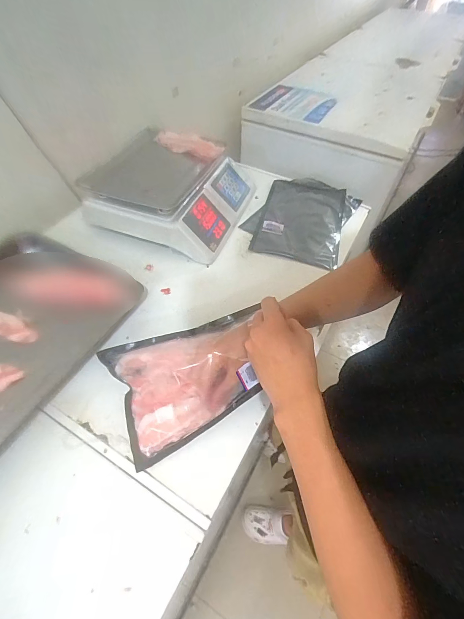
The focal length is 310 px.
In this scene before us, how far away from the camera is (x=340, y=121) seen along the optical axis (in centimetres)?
110.6

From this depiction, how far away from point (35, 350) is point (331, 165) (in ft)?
3.675

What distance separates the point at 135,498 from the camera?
41.1cm

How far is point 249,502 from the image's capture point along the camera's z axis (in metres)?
1.267

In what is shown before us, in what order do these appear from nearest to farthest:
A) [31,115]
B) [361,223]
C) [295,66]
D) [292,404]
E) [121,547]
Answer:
[292,404] → [121,547] → [361,223] → [31,115] → [295,66]

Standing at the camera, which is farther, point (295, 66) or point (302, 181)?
point (295, 66)

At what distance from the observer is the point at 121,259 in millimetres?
679

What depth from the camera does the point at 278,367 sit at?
0.357m

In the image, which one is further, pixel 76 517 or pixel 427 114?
pixel 427 114

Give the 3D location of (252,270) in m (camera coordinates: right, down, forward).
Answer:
(0.045, -0.086, 0.674)

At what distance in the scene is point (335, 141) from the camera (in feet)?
3.612

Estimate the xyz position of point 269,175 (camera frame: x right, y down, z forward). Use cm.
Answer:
(10.9, -38.5, 88.5)

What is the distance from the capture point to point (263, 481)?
130.0 cm

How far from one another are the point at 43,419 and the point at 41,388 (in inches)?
2.03

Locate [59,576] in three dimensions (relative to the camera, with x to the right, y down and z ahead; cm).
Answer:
(-20.6, 31.9, 36.7)

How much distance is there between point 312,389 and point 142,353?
0.911ft

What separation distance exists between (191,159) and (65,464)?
2.225ft

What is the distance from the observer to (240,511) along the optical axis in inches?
49.27

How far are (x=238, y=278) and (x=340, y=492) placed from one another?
17.42 inches

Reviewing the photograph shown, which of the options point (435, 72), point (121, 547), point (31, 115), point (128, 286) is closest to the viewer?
point (121, 547)

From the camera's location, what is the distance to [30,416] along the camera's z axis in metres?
0.461

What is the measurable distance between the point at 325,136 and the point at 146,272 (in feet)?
2.889

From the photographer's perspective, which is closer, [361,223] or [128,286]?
[128,286]
